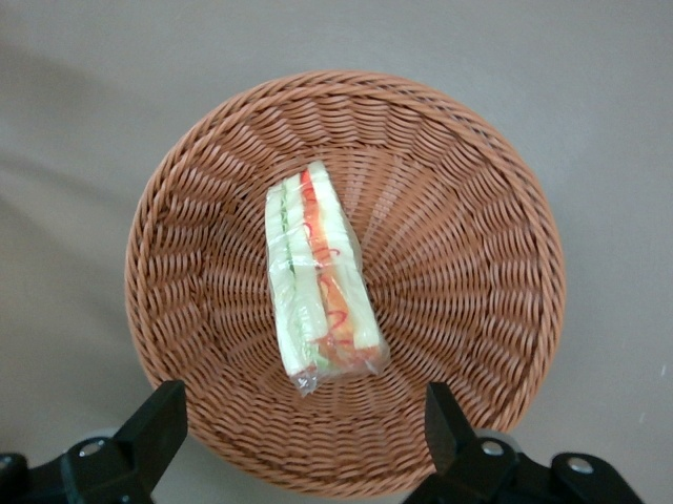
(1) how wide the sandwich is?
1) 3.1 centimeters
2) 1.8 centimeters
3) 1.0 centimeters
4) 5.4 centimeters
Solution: 4
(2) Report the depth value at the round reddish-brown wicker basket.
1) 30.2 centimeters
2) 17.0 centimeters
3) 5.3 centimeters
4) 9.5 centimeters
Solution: 1
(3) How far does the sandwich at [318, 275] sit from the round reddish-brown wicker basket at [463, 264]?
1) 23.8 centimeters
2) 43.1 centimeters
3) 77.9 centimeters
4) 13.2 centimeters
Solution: 4
